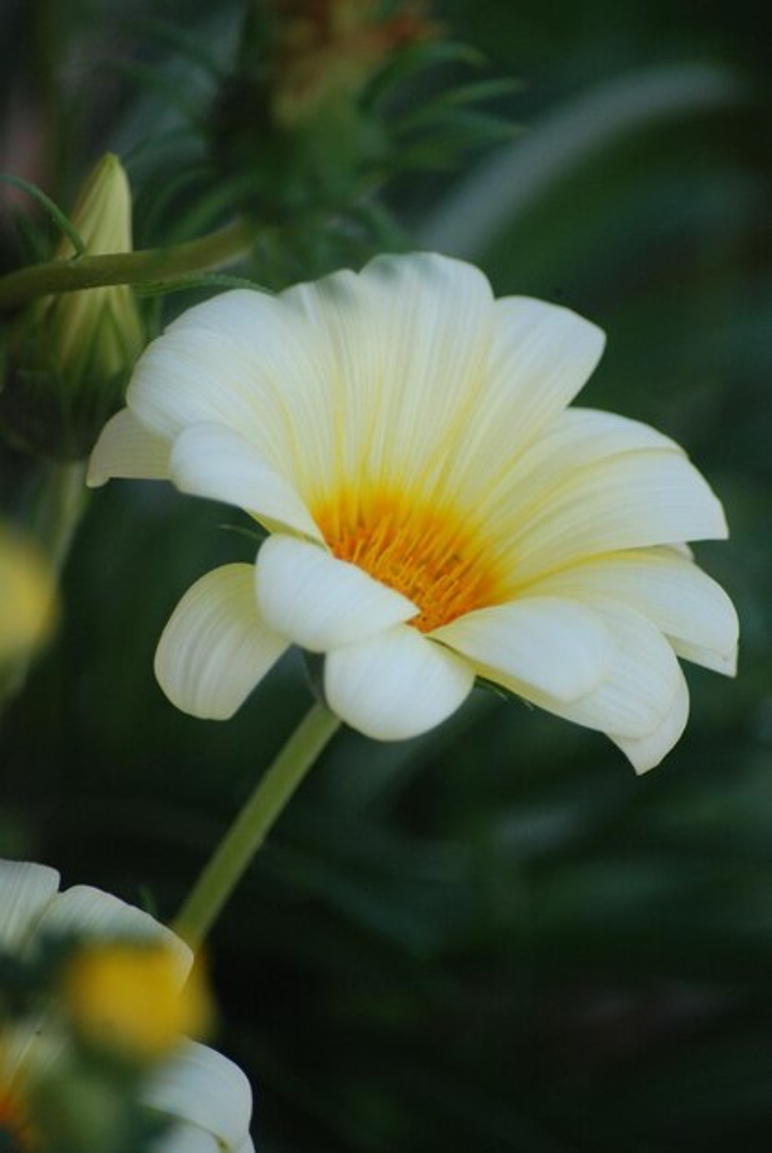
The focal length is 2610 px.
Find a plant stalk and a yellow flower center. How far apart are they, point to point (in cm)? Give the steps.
Plant stalk: at (253, 824), depth ≈ 26.8 cm
Yellow flower center: at (411, 553), depth ≈ 28.8 cm
Gap across the image ≈ 3.2 cm
Depth gap = 28.8 − 26.8 = 2.0 cm
Distance = √(gap across the image² + depth gap²) = √(3.2² + 2.0²) = 3.8 cm
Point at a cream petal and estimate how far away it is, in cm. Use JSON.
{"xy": [400, 363], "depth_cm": 28.0}
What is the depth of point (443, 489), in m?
0.285
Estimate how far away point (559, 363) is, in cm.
28.4
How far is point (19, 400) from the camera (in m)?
0.272
